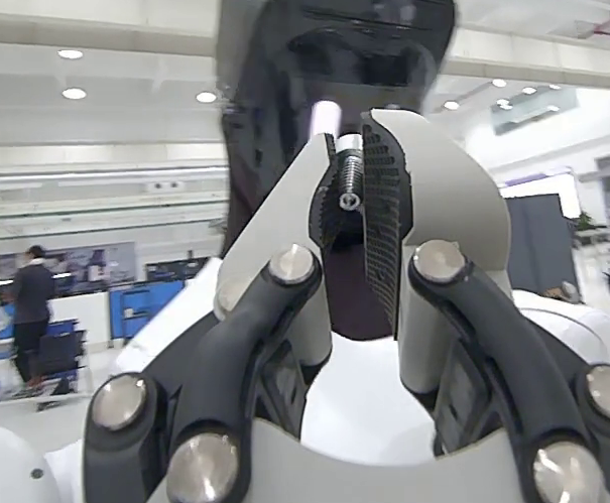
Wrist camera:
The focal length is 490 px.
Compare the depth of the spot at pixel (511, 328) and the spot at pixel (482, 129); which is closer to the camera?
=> Going with the spot at pixel (511, 328).
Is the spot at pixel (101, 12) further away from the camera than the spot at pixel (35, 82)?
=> nope
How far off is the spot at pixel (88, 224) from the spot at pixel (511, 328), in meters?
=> About 7.17 m, straight-line.
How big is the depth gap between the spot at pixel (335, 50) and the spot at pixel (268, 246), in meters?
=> Just about 0.20 m.
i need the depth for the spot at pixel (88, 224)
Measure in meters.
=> Maybe 6.68 m.
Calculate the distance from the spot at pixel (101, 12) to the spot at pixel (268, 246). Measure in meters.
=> I'd say 5.15 m.
